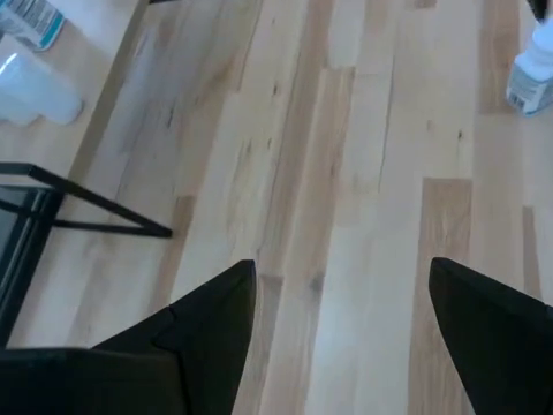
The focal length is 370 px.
Along the tool's pointing axis, how far past the tip is the smooth white plastic bottle at (x=25, y=78)?
a: 4.8 cm
b: 22.3 cm
c: 10.4 cm
d: 47.8 cm
b
Which way is the smooth white plastic bottle at (x=25, y=78) from the fingertips, left or right, and how far?
a: right: 24.1 cm
b: left: 24.1 cm
b
